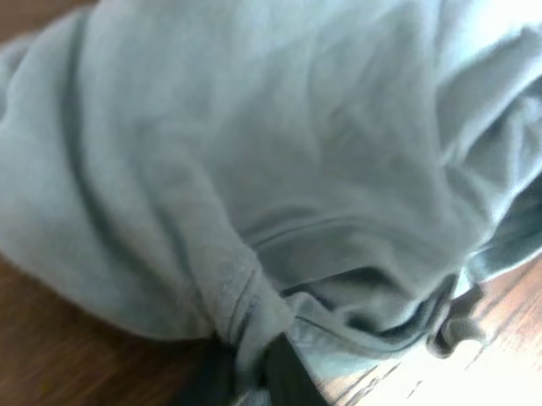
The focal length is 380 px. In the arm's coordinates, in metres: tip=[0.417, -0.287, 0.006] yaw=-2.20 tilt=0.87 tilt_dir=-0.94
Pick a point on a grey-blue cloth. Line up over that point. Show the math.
Grey-blue cloth: pixel (248, 162)
Spot straight below the gripper: (248, 342)
Gap right in the picture ≈ 0.003 m
Gap up in the picture ≈ 0.055 m
Picture right, in the arm's axes = (cos(yaw), sin(yaw)) = (cos(-2.20), sin(-2.20)) = (-0.589, -0.808)
Picture up, in the arm's axes = (-sin(yaw), cos(yaw)) = (0.808, -0.589)
Move = gap right × picture right + gap up × picture up = 0.003 × (-0.589, -0.808) + 0.055 × (0.808, -0.589) = (0.043, -0.035) m
Goal = tip + move = (0.417, -0.287) + (0.043, -0.035) = (0.460, -0.322) m
Length of the move = √(0.043² + (-0.035)²) = 0.055 m
Lined up already (within 0.02 m)? 0.055 ≥ 0.02, so no
